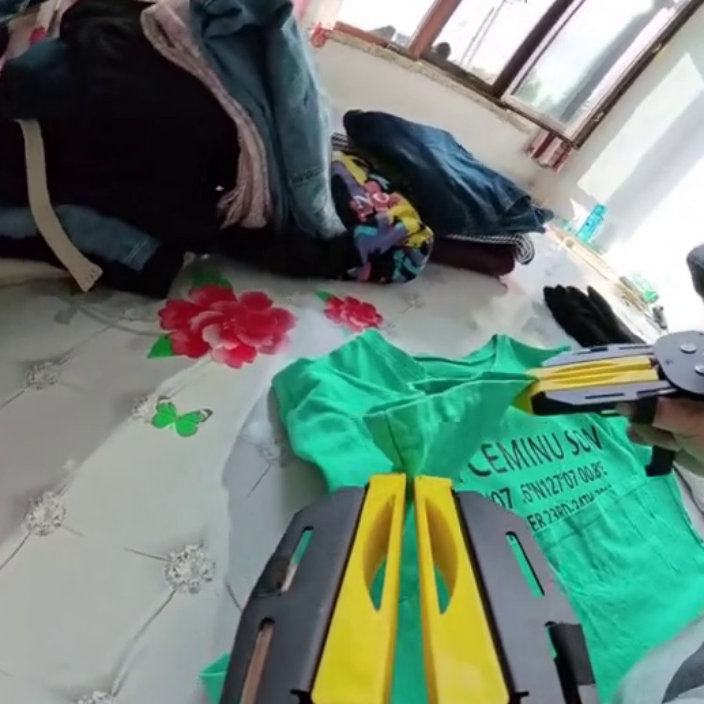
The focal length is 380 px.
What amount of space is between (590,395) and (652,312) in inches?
76.62

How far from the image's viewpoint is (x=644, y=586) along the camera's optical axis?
305 mm

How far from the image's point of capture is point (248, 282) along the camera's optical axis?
510 millimetres

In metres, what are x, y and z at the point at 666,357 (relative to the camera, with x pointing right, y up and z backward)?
(0.219, 0.013, -0.218)

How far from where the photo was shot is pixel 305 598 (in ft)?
0.228

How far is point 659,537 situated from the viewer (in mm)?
389

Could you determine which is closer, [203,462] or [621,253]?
[203,462]

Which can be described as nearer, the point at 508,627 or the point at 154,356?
the point at 508,627

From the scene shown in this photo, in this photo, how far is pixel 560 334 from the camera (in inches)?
30.85

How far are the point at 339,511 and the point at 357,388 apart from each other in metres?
0.292

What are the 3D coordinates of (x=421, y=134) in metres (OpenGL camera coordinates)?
(0.105, 0.399, -0.653)

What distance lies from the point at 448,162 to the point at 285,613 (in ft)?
2.379

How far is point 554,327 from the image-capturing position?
0.794 meters

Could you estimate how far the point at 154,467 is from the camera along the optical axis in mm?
283

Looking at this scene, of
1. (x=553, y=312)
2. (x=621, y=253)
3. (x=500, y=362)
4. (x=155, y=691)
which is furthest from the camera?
(x=621, y=253)

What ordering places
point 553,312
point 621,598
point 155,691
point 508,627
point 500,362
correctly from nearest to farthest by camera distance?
point 508,627 → point 155,691 → point 621,598 → point 500,362 → point 553,312

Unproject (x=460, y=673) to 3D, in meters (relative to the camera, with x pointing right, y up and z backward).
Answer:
(0.018, -0.056, -0.049)

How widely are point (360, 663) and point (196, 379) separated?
34.8 cm

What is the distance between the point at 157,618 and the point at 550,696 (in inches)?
10.08

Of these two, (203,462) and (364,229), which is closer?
(203,462)

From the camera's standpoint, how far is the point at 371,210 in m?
0.584

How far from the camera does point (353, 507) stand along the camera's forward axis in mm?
99

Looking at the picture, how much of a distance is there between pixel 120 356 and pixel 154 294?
98mm
